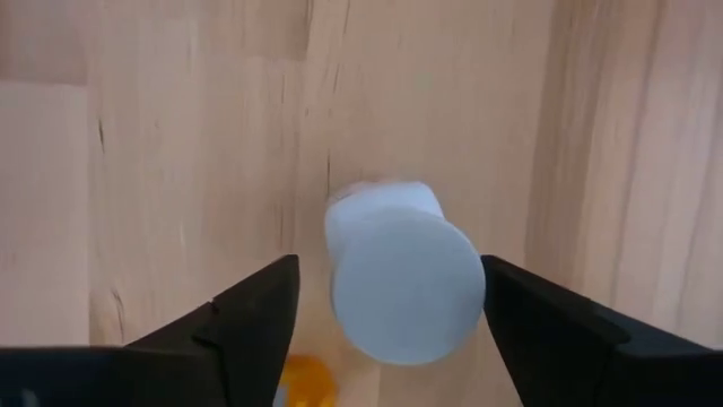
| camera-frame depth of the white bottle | 0.092 metres |
